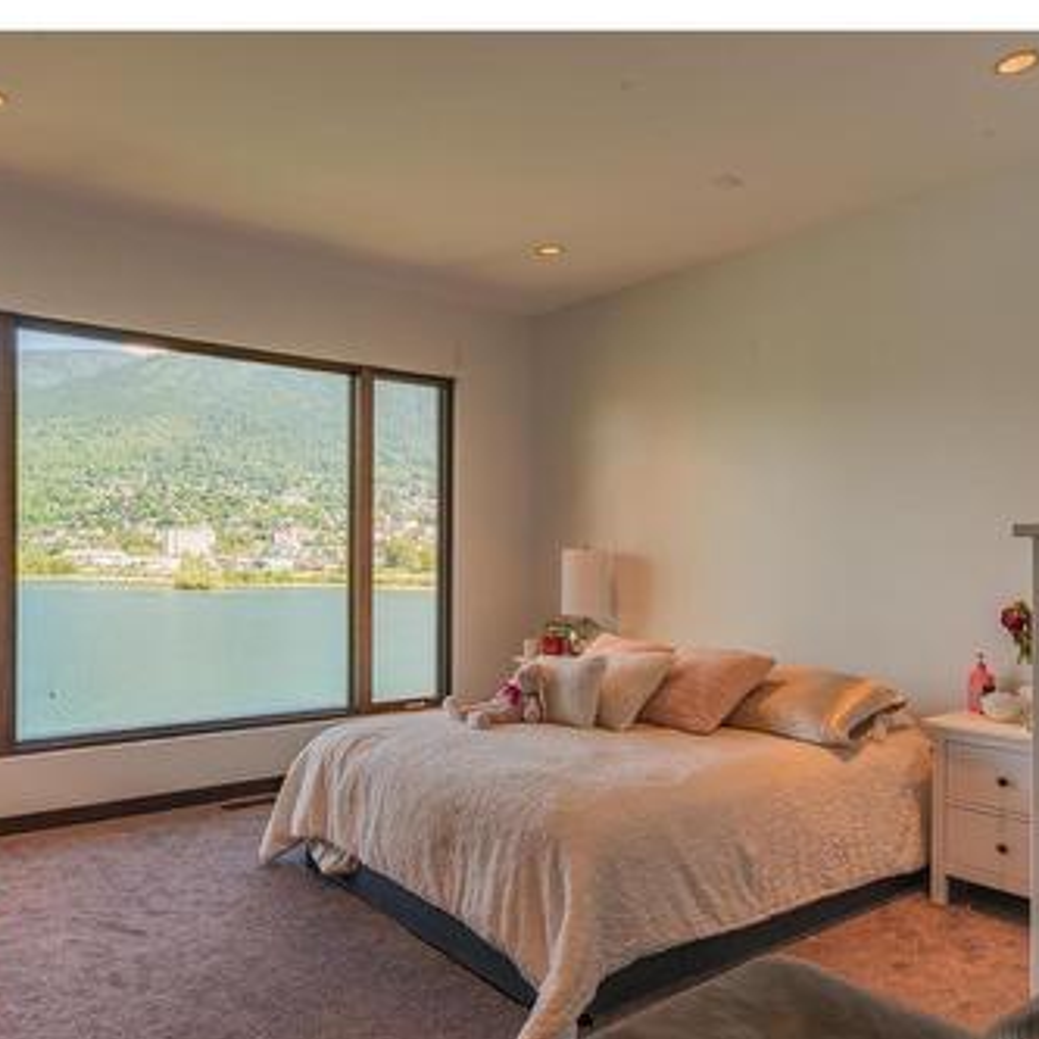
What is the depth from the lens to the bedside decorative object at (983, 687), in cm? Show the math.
Opposite edges: (982, 653), (979, 713)
Physical size across the line of sight: about 23.7 cm
Size in the image = sqrt((982 - 979)^2 + (713 - 653)^2) = 60 px
Focal length: about 840 px
Depth = focal length * physical size / size in the image = 840 * 23.7 / 60 = 331.8 cm
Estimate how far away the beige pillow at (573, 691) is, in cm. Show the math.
Opposite edges: (573, 657), (573, 727)
Physical size across the line of sight: about 28.6 cm
Size in the image = 727 - 657 = 70 px
Depth = focal length * physical size / size in the image = 840 * 28.6 / 70 = 343.2 cm
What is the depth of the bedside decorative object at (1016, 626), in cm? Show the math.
Opposite edges: (1017, 599), (1019, 661)
Physical size across the line of sight: about 23.6 cm
Size in the image = sqrt((1019 - 1017)^2 + (661 - 599)^2) = 62 px
Depth = focal length * physical size / size in the image = 840 * 23.6 / 62 = 319.7 cm
